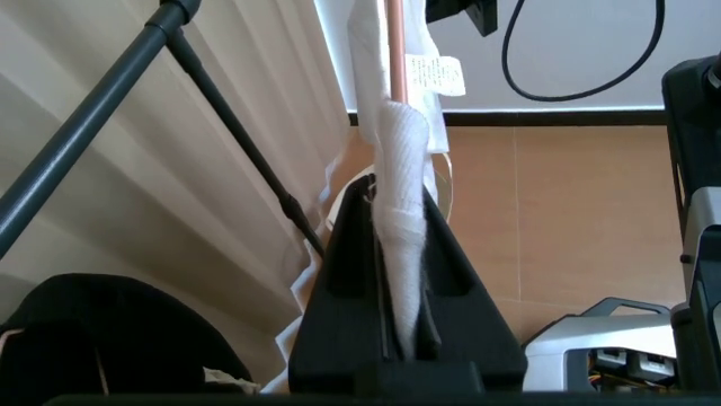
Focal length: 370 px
the surface at x=579, y=61 z-depth = 1262 millimeters
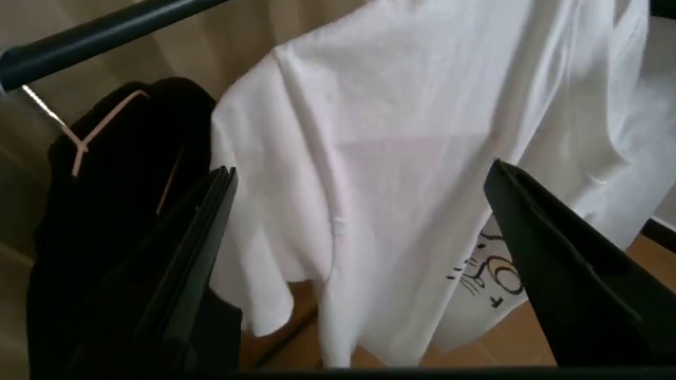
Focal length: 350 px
the surface at x=203, y=33 z-depth = 610 millimeters
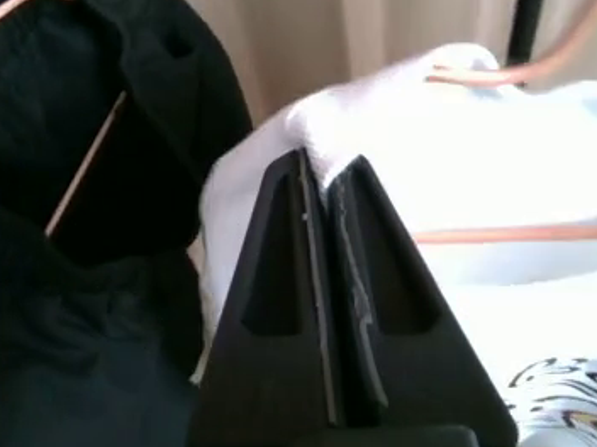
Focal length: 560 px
the surface at x=348, y=36 z-depth = 743 millimeters
